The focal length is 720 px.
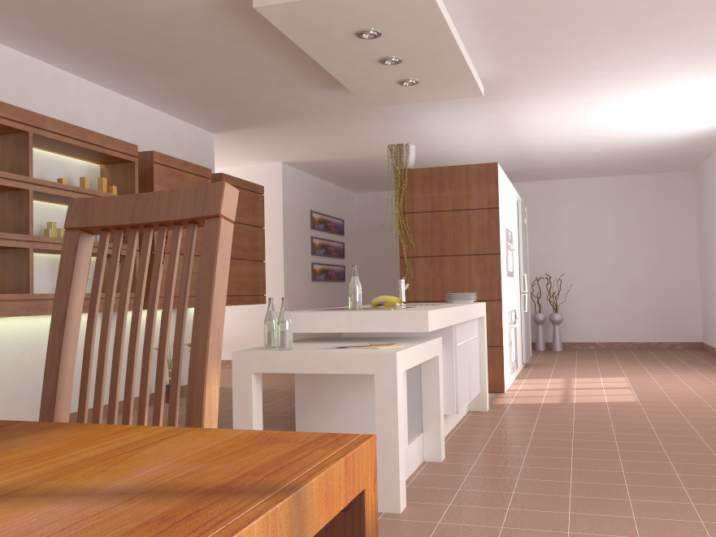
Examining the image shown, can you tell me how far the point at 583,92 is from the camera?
5940mm

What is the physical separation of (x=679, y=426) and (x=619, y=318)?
6.10m

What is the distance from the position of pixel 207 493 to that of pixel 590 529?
2.46 m

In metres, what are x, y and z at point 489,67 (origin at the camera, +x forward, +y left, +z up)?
(5.21, -0.95, 1.46)

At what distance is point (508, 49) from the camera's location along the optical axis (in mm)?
4830

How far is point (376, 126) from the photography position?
6.97 metres

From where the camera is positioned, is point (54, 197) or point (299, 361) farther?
point (54, 197)

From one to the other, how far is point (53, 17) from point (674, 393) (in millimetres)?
5345

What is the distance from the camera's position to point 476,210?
633cm

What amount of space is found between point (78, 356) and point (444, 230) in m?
3.20

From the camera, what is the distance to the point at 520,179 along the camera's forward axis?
10.5 meters

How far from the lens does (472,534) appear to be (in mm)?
2626

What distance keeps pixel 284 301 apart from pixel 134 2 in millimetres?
1975

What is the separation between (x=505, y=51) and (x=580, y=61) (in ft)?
2.08

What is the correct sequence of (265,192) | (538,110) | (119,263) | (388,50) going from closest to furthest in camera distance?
(119,263) → (388,50) → (538,110) → (265,192)

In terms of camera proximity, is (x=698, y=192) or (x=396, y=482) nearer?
(x=396, y=482)

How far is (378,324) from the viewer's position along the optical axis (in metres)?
3.44

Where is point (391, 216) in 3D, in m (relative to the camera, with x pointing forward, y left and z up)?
(11.43, -0.53, 0.83)

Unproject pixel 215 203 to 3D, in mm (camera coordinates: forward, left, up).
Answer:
(1075, 213, 97)

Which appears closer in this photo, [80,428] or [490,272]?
[80,428]

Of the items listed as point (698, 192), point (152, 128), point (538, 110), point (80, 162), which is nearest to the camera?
point (80, 162)

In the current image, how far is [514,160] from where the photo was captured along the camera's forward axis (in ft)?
29.5

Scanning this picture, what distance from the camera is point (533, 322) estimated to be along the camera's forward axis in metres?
10.7
